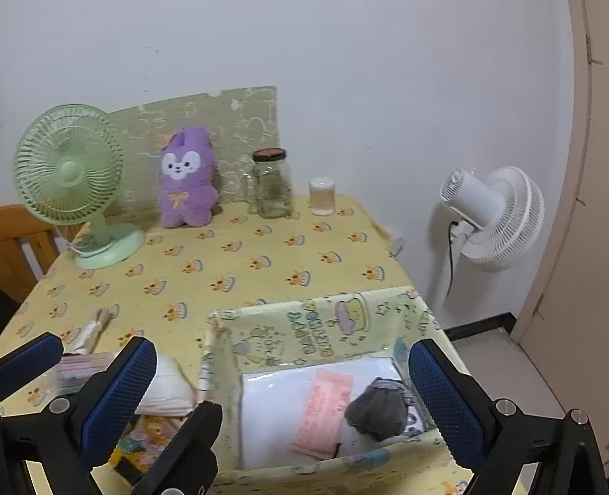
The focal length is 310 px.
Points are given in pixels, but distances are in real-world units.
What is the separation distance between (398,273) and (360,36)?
0.550 metres

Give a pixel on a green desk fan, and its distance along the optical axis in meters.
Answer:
(78, 190), 0.405 meters

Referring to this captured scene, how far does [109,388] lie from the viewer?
0.229ft

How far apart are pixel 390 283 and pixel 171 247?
41.4 cm

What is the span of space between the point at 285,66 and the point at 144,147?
0.384 m

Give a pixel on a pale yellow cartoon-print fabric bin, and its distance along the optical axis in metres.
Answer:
[324, 329], 0.282 metres

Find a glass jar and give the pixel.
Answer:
(272,185)

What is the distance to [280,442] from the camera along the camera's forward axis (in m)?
0.237

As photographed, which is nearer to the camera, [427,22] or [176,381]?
[176,381]

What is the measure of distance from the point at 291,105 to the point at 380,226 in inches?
15.92

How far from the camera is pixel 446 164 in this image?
78.7cm

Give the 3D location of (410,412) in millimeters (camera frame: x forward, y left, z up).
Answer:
(227, -94, -141)

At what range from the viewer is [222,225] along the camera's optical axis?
63.5cm

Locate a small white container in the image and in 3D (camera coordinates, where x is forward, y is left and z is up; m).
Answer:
(323, 195), at (0.643, -0.040, 0.110)

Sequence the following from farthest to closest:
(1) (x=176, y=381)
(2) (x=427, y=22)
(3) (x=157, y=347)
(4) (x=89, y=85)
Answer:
(2) (x=427, y=22) > (4) (x=89, y=85) > (3) (x=157, y=347) > (1) (x=176, y=381)

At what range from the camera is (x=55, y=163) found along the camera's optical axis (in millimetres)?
359

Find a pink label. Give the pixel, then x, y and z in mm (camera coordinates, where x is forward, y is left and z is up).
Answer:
(324,413), at (254, -20, -153)

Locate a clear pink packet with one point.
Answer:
(83, 367)

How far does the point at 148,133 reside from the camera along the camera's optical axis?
2.044 feet

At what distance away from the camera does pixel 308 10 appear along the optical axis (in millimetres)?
542

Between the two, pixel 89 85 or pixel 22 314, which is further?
pixel 89 85

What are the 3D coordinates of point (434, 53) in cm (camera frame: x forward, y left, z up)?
(62.4, -34.4, 49.7)

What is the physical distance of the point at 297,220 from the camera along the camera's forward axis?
25.33 inches
